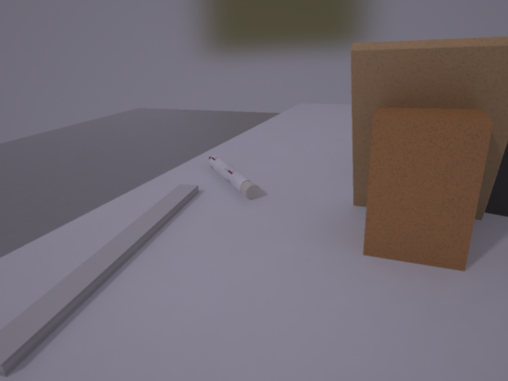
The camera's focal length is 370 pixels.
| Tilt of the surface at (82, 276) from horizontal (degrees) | 0° |
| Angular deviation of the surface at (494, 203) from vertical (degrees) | 0° |
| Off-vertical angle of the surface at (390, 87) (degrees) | 22° |
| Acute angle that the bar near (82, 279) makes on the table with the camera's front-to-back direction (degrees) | 16° |
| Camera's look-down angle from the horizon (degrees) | 22° |
